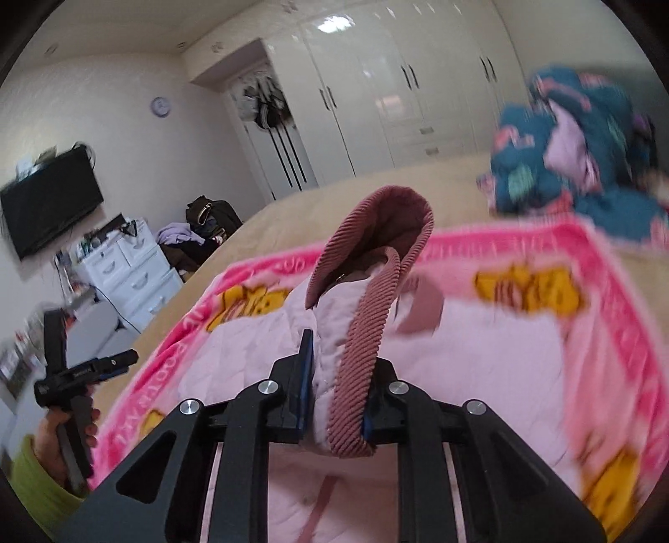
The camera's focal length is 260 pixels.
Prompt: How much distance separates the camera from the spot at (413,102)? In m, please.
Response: 1.88 meters

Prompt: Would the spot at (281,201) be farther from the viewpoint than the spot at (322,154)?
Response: nope

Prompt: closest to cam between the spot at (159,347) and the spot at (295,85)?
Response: the spot at (159,347)

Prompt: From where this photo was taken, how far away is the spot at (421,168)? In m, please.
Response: 1.27 meters

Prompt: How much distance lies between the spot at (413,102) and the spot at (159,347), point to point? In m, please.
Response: 2.51 meters

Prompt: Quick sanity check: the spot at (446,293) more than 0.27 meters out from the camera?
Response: yep

